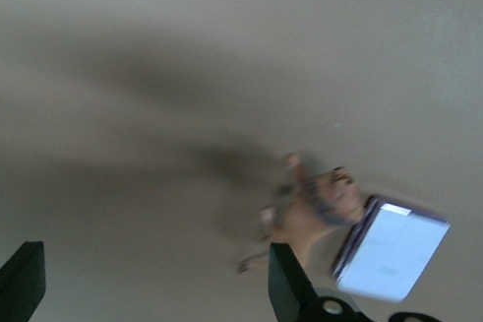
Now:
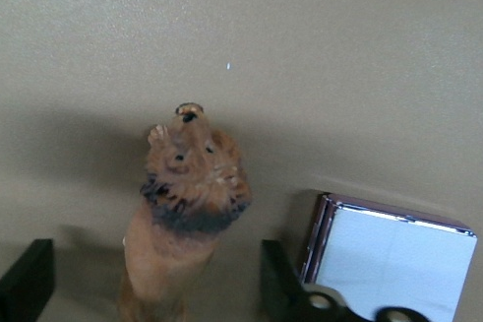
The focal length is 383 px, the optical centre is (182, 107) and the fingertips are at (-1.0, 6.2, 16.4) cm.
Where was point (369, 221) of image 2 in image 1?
[393, 216]
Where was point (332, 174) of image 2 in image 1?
[380, 184]
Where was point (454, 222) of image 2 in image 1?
[438, 215]
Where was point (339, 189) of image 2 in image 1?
[380, 193]
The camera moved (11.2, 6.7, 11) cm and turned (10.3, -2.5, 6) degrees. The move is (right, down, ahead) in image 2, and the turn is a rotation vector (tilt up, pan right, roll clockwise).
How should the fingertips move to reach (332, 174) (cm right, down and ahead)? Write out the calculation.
In image 1: (380, 184)
Lens distortion: small
Corrected for the turn = (380, 184) rotated by (-10.3, 2.5, -6) degrees = (424, 238)
Shift in x = 424 - 332 = 92 px
Pixels from centre = 424 - 182 = 242 px
Depth = (focal length * move right - pixels from centre * move ahead) / shift = (383 * 11.2 - 242 * 11) / 92 = (4289.6 - 2662) / 92 = 1627.6 / 92 = 17.7 cm
Right of the camera = (x - centre x) * depth / focal length = (332 - 182) * 17.7 / 383 = 6.9 cm
Down from the camera = (y - centre y) * depth / focal length = (174 - 107) * 17.7 / 383 = 3.1 cm
Offset = (right, down, depth) - fingertips = (6.9, 3.1, 17.7) - (-1.0, 6.2, 16.4) = (7.9, -3.1, 1.3) cm
If I closed now, would that point be between the fingertips? no
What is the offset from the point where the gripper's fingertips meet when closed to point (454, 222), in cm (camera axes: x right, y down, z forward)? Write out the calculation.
In image 1: (438, 215)
Lens distortion: small
Corrected for the turn = (438, 215) rotated by (-10.3, 2.5, -6) degrees = (496, 267)
Shift in y = 267 - 222 = 45 px
Pixels from centre = 267 - 107 = 160 px
Depth = (focal length * move down - pixels from centre * move ahead) / shift = (383 * 6.7 - 160 * 11) / 45 = (2566.1 - 1760) / 45 = 806.1 / 45 = 17.9 cm
Right of the camera ≈ 12.9 cm
Down from the camera ≈ 5.4 cm
Offset = (right, down, depth) - fingertips = (12.9, 5.4, 17.9) - (-1.0, 6.2, 16.4) = (13.9, -0.8, 1.5) cm
If I closed now, would that point be between the fingertips? no
